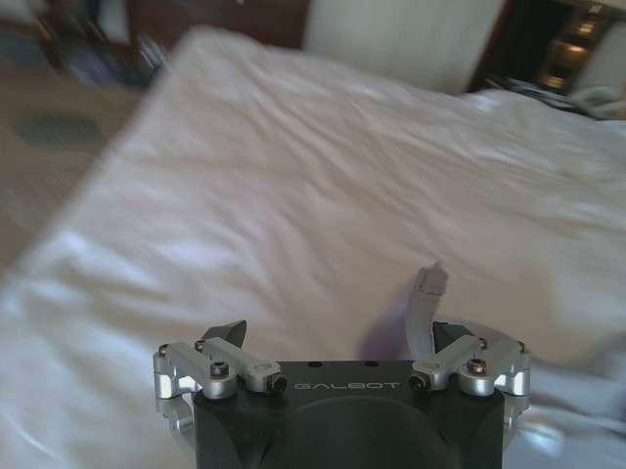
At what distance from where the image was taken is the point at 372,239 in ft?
1.770

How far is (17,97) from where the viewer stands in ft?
6.574

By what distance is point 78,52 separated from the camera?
2.680 metres

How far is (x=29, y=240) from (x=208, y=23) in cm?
194.4

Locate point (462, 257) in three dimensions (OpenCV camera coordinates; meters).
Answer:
(0.221, 0.027, 0.578)

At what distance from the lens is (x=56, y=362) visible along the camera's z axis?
30.2cm

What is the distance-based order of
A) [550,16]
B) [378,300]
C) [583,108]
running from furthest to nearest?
[550,16]
[583,108]
[378,300]

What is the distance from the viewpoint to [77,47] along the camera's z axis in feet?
8.913

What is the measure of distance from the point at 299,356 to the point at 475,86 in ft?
11.960

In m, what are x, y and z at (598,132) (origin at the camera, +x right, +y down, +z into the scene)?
(0.962, -0.365, 1.299)

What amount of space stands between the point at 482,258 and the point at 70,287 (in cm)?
54.0

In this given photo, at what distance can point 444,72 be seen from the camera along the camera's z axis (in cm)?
341.4

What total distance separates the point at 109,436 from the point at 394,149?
0.756 meters

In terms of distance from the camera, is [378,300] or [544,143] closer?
[378,300]

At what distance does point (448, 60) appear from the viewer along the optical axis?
132.00 inches

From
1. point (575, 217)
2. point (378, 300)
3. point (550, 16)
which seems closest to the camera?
point (378, 300)

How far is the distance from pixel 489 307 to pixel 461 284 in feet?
0.148

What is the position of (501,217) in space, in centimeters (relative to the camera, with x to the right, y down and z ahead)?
(33.9, -4.0, 70.0)

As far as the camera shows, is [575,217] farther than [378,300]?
Yes

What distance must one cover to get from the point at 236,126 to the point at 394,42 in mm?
2960

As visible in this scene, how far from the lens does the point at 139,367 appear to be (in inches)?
12.40

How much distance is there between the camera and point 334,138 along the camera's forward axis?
82.1cm

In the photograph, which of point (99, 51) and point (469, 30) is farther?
point (469, 30)
